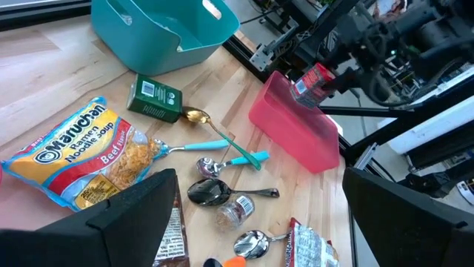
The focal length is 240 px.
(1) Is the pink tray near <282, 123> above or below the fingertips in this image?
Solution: The pink tray near <282, 123> appears above the fingertips in the image.
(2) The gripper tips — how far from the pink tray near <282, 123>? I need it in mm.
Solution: It measures 447 mm.
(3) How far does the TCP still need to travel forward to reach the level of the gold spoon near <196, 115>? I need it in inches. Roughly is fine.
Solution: 13 in ahead.
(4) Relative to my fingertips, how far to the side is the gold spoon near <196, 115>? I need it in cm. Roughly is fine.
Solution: 9 cm left, more or less.
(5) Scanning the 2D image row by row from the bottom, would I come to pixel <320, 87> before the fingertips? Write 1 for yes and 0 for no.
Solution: 0.
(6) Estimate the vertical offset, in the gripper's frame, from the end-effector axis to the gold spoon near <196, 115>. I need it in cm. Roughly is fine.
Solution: Move 6 cm down.
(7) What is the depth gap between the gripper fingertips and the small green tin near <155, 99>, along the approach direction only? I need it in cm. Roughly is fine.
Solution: About 28 cm, forward only.
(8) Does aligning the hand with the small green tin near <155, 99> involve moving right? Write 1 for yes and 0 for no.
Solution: 0
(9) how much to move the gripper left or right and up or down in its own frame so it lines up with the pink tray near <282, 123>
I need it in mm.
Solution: Move the gripper 86 mm right and 104 mm down.
